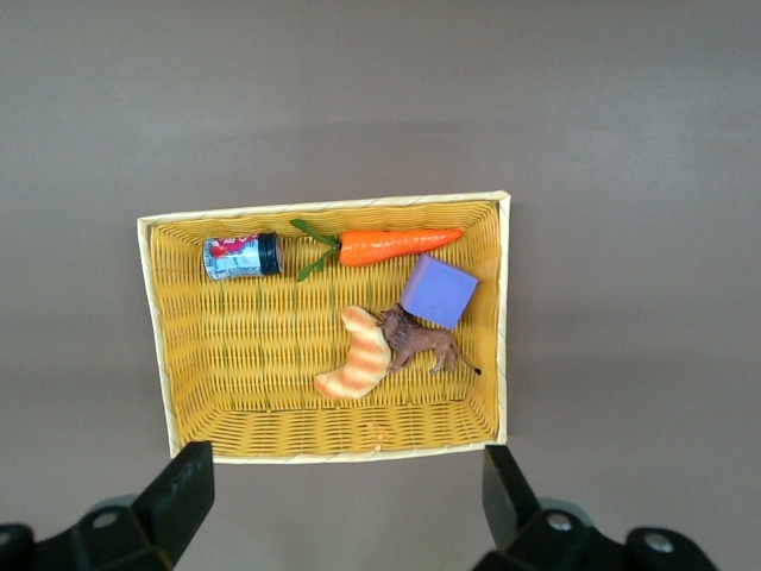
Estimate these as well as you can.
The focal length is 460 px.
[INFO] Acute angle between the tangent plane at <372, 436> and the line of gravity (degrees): 22 deg
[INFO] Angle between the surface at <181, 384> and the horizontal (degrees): 73 deg
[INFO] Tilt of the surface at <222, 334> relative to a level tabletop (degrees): 0 deg
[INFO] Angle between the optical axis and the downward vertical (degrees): 9 deg
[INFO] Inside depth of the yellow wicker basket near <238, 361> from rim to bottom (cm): 6.7 centimeters
